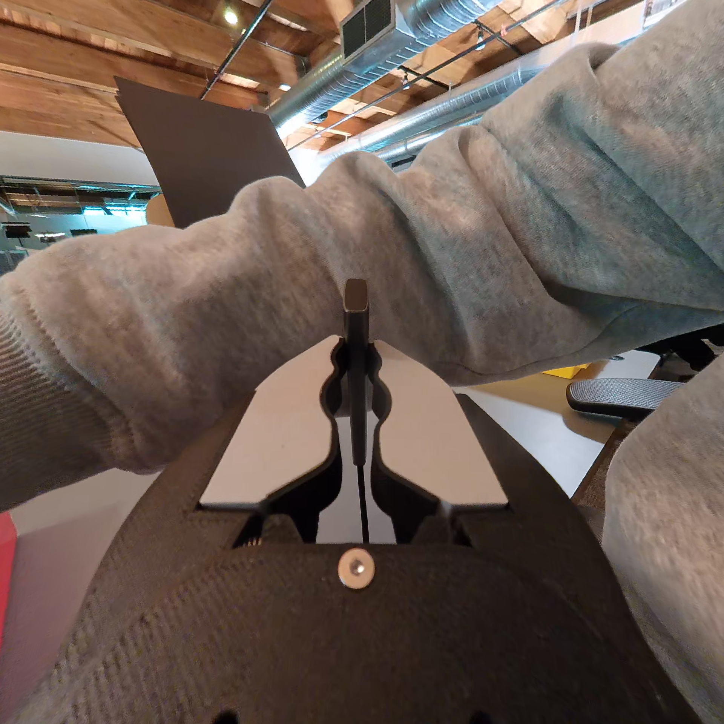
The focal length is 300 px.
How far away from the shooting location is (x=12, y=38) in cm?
332.9

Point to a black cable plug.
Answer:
[355, 309]

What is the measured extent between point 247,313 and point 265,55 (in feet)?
18.399

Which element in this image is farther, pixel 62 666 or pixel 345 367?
pixel 345 367

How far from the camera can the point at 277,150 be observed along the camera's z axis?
0.659 m

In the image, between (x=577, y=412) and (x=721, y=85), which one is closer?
(x=721, y=85)

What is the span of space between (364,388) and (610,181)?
5.63 inches

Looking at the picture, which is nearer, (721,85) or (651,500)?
(721,85)

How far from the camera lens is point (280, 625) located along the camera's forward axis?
0.044 metres

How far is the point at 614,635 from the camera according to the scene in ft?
0.150

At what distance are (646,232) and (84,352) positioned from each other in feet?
0.790

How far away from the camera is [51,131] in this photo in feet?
16.033

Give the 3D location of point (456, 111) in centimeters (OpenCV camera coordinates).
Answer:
(144.8, -385.8, 467.6)

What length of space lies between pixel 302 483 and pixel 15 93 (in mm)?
7268

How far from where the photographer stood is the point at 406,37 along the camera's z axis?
2.549 meters

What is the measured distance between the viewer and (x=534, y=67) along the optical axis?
3707 millimetres

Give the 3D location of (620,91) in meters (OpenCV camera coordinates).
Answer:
(0.108, -0.113, 0.127)

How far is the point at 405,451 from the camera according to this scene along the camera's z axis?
0.075m
